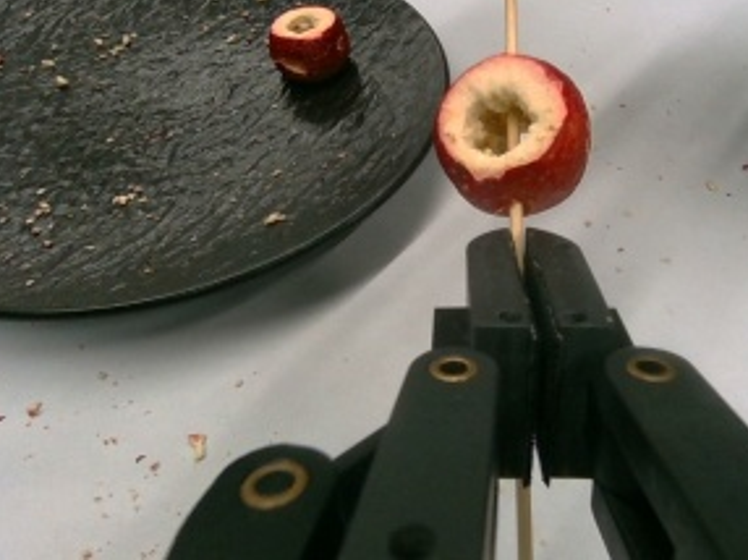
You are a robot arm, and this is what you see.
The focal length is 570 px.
**For the cored red fruit at (532, 174), is its width over 2 in?
(1) Yes
(2) No**
2

**Quick check: how far is the black plate at (95, 189) from the cored red fruit at (532, 174)?
(1) 2.8 in
(2) 4.2 in
(3) 6.4 in**
3

**Which sits further from the lens, the black plate at (95, 189) or the cored red fruit at (532, 174)?
(1) the black plate
(2) the cored red fruit**
1

